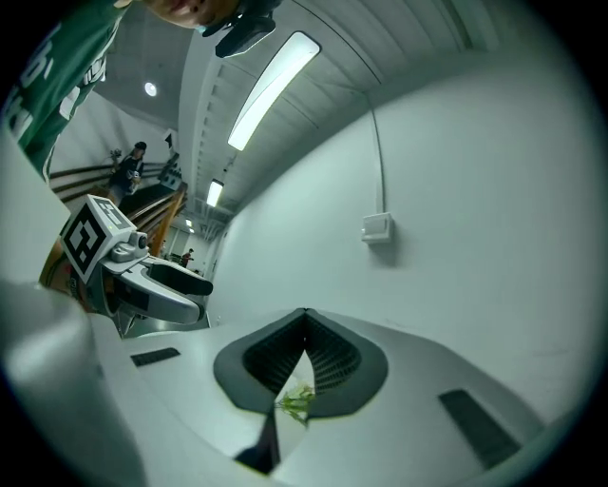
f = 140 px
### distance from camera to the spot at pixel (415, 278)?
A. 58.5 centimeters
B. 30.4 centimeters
B

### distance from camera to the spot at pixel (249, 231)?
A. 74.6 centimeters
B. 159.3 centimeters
B

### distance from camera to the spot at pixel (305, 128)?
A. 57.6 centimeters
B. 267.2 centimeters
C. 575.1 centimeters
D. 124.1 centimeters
D

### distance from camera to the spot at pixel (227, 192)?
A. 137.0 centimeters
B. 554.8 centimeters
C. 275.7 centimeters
C

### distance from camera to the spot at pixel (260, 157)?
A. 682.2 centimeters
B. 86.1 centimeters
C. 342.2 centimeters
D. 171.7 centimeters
D

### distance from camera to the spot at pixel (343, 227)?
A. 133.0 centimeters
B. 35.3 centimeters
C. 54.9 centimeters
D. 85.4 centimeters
C

